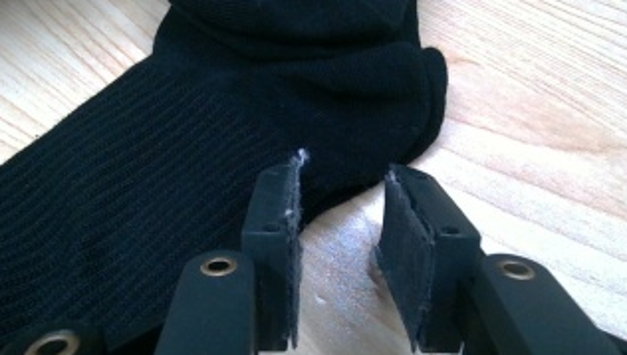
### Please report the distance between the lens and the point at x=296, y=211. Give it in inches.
3.3 inches.

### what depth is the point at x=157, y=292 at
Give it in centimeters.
9.3 centimeters.

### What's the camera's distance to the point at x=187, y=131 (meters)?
0.111 meters.

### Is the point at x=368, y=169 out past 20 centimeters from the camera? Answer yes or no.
No.

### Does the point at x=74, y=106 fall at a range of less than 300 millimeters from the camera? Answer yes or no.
Yes.

